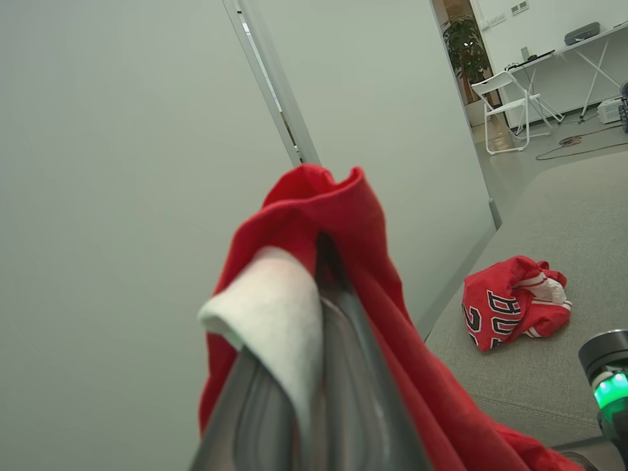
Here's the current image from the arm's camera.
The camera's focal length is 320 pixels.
depth of the spot at pixel (572, 32)
Measure in centimetres. Number only. 286.3
Relative to the camera, is the spot at pixel (491, 129) farther off than the spot at pixel (52, 305)? (yes/no) yes
I'd like to know which is nearer the camera: the spot at pixel (418, 224) or the spot at pixel (116, 226). spot at pixel (116, 226)
